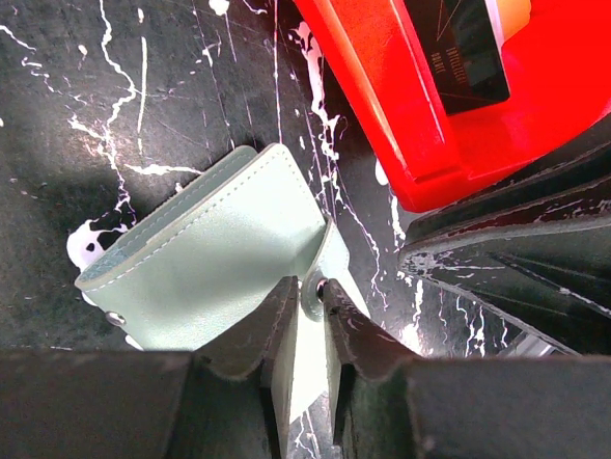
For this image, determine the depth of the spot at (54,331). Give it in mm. 128 millimetres
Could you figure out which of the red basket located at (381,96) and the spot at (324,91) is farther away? the spot at (324,91)
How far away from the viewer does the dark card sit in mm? 146 millimetres
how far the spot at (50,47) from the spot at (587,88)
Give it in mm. 186 millimetres
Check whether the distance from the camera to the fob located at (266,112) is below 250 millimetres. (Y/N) fob not visible
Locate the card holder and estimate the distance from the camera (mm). (205,253), 132 millimetres
